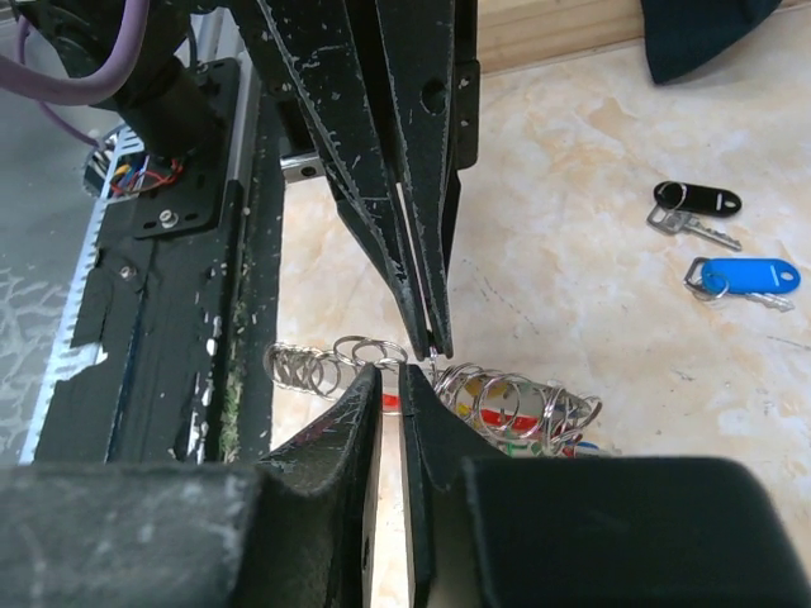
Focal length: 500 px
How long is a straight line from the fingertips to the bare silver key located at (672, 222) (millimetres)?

roughly 234 millimeters

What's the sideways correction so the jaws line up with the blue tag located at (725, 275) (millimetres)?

right: 181 millimeters

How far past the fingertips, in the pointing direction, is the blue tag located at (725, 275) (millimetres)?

roughly 107 millimeters

